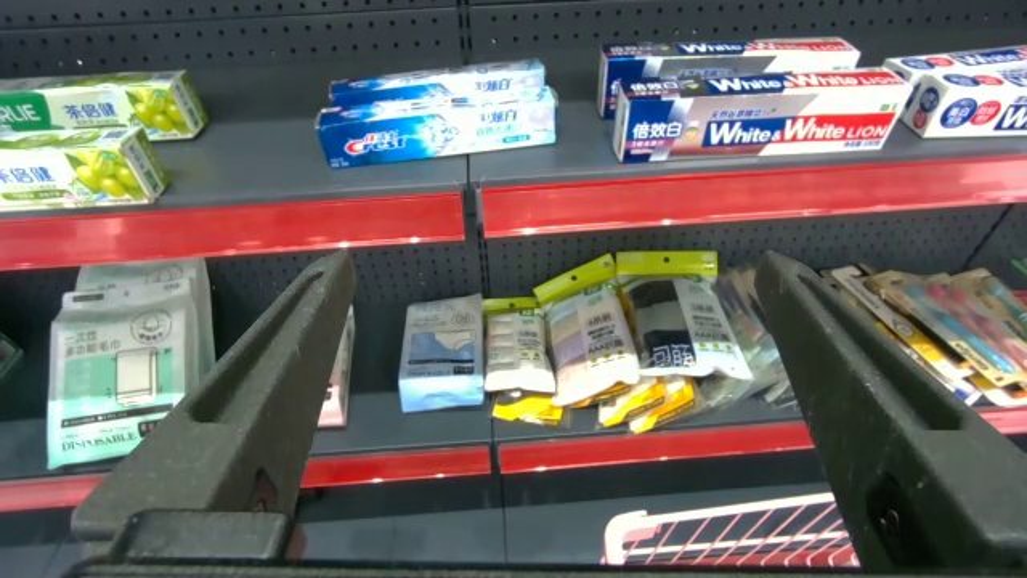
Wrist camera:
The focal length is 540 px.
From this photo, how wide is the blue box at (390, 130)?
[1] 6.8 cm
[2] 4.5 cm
2

